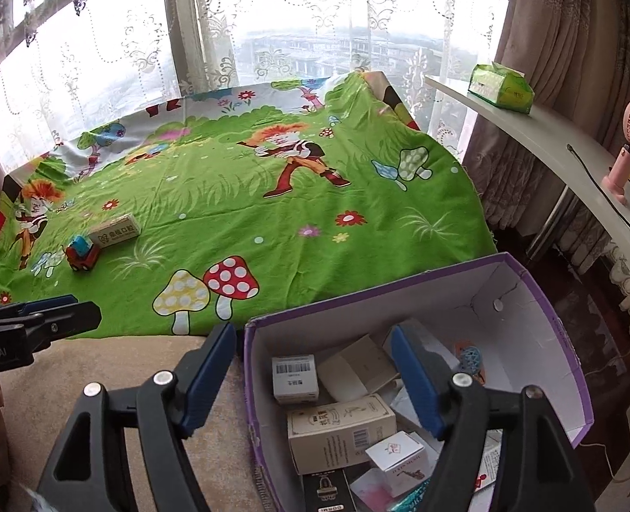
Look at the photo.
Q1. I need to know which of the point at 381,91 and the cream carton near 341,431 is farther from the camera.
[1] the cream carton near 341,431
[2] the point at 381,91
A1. 2

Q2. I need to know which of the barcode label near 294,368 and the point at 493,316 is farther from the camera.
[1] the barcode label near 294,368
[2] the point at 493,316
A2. 2

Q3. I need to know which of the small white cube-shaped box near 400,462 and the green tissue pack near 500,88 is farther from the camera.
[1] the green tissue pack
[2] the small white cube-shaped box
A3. 1

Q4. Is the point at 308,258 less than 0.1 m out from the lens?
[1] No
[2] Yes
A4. 1

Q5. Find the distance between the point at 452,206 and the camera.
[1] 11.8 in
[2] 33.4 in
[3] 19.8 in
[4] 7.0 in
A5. 1

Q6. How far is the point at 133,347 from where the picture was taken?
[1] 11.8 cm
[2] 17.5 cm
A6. 2

